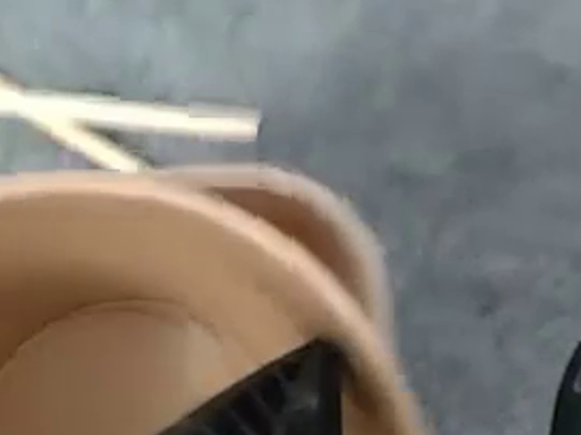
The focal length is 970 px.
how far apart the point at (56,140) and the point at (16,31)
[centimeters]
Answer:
3.9 centimeters
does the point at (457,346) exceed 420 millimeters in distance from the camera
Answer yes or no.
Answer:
No
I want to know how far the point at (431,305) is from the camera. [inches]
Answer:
The camera is 11.3 inches from the point at (431,305).
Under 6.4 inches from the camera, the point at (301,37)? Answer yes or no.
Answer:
No
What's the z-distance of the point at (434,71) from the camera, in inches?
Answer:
It's roughly 11.8 inches from the lens.
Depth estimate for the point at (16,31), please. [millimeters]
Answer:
I'd estimate 318 millimeters.
